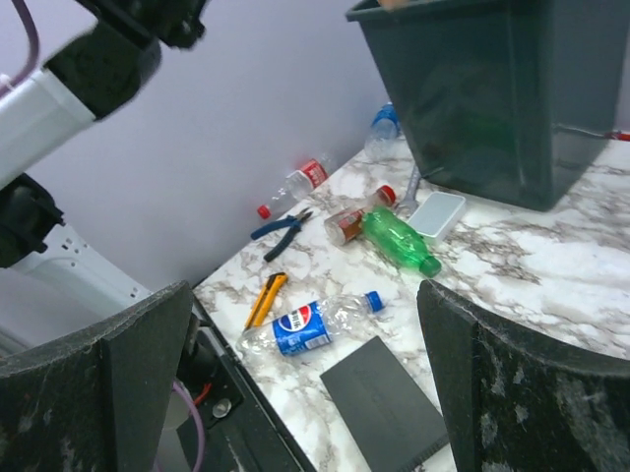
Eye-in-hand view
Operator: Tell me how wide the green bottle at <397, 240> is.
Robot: 2.5 inches
